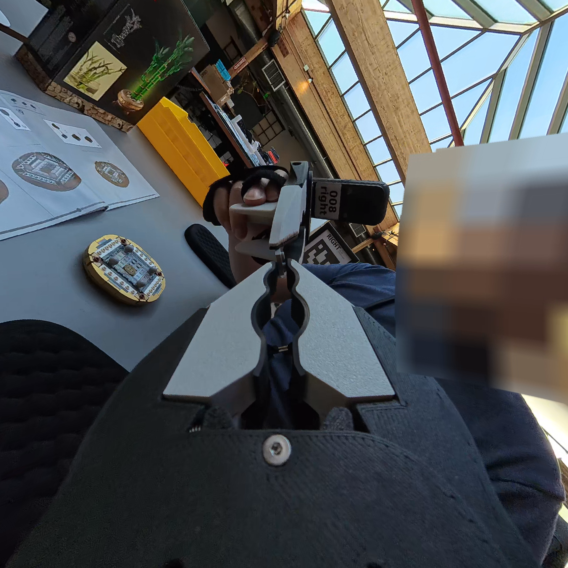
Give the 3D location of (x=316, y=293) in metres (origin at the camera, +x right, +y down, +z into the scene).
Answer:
(0.014, 0.004, 0.104)

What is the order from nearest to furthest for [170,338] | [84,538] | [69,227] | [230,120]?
[84,538]
[170,338]
[69,227]
[230,120]

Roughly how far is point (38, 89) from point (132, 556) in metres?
0.612

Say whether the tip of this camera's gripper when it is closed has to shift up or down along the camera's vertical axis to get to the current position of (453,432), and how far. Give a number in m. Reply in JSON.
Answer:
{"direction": "down", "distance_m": 0.050}

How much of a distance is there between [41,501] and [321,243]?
1057 mm

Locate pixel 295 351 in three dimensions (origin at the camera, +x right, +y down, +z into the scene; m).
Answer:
(0.004, 0.022, 0.077)

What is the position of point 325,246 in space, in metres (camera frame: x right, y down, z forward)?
(0.190, -0.170, 1.083)

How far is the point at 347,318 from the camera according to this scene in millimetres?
90

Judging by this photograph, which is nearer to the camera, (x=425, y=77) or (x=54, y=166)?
(x=54, y=166)

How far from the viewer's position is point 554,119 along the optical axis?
13.896 feet

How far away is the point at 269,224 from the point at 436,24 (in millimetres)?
7622

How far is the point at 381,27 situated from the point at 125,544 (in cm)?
546.3

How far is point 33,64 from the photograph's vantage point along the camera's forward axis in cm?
37.1

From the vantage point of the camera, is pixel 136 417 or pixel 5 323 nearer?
pixel 136 417

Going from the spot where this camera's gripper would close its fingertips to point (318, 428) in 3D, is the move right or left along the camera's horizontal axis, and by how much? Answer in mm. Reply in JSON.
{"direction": "right", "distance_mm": 48}

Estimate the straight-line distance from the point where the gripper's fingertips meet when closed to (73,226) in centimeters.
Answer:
30.2

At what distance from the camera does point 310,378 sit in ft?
0.227

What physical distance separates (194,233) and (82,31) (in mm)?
336

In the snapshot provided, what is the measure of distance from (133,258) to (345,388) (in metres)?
0.354

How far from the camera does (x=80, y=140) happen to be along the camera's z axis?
1.304 ft

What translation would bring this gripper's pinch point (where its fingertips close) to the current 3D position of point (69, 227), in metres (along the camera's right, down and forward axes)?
(-0.260, -0.055, 0.137)

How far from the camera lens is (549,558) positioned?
334 mm

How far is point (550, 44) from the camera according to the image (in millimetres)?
3994

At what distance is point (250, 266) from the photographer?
0.355m

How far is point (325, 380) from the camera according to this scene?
6.8 centimetres

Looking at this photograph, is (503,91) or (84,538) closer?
(84,538)

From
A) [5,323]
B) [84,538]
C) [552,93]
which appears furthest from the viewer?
[552,93]
